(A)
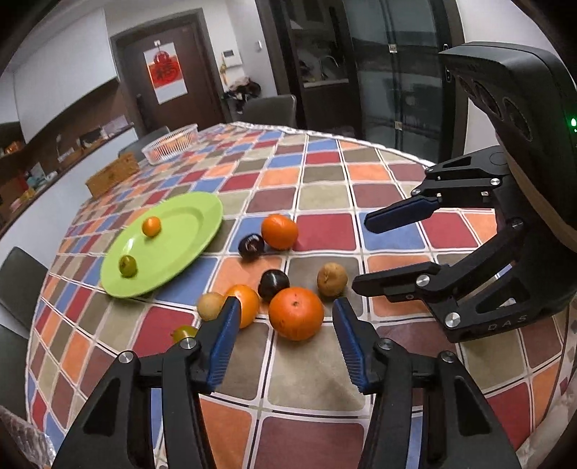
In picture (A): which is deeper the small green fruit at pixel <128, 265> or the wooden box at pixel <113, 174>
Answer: The wooden box is the more distant one.
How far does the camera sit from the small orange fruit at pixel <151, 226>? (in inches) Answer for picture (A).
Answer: About 11.8 inches.
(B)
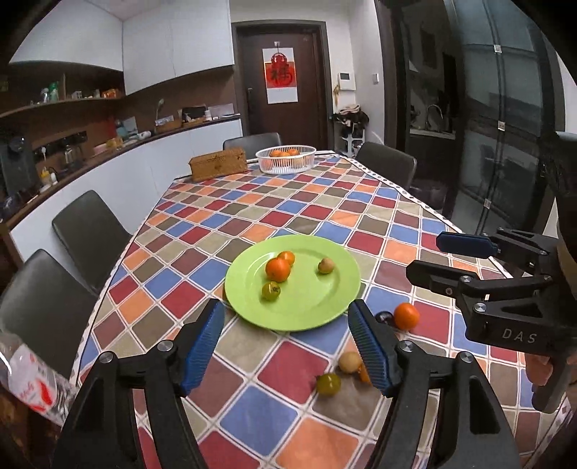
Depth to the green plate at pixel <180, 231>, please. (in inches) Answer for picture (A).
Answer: I'd estimate 12.0 inches.
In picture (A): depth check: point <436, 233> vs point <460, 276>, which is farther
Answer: Point <436, 233> sits farther back.
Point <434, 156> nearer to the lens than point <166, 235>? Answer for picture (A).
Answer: No
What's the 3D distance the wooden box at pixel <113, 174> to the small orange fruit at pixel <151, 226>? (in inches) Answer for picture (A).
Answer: Estimated: 27.8 inches.
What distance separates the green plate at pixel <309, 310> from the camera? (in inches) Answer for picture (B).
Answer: It's roughly 12.0 inches from the lens.
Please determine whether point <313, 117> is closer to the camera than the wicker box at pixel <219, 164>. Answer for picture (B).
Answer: No
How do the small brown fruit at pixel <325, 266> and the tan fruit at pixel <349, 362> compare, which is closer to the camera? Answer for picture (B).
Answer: The tan fruit is nearer the lens.
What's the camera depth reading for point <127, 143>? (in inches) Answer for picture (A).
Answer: It's 54.4 inches away.
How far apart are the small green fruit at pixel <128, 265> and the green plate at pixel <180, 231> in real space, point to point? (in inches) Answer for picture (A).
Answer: I get 3.8 inches.
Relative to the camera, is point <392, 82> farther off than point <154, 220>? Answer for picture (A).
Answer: Yes
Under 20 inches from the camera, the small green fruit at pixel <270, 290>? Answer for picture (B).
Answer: Yes
